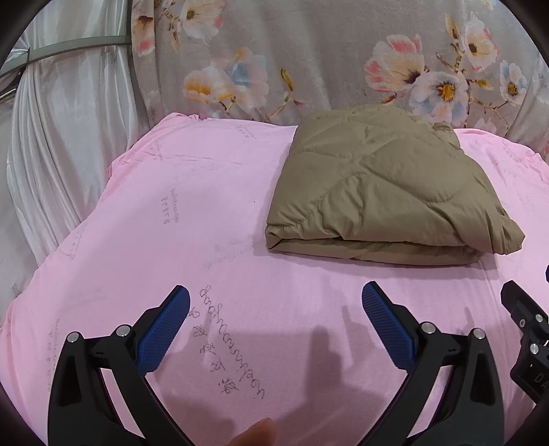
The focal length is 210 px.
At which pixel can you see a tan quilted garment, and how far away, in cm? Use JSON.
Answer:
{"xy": [384, 185], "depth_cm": 15.2}

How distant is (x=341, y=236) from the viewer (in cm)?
17.5

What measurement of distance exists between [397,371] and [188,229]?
0.262 m

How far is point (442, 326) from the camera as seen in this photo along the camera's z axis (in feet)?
0.366

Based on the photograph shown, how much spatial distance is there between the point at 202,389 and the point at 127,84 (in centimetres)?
68.6

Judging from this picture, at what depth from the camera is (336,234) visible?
0.544ft

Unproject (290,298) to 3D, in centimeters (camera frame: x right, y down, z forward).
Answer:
(1.3, 6.0, 16.3)

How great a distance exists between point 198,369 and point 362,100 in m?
0.635

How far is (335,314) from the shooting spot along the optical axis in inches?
5.74

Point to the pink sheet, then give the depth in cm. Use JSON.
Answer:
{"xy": [192, 220], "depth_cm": 26.6}

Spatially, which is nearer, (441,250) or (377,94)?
(441,250)

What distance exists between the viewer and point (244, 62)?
1.453 ft

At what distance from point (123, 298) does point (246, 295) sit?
13.7cm

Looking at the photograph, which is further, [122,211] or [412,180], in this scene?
[122,211]

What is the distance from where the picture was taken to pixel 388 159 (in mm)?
164

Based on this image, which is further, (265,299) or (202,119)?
(202,119)

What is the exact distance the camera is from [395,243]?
0.509ft

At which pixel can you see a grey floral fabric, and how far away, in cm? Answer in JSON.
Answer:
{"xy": [309, 58], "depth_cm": 41.0}

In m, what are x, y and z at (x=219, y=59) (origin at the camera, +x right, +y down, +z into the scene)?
(-0.154, -0.459, 0.444)

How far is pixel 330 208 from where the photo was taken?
16.7 centimetres
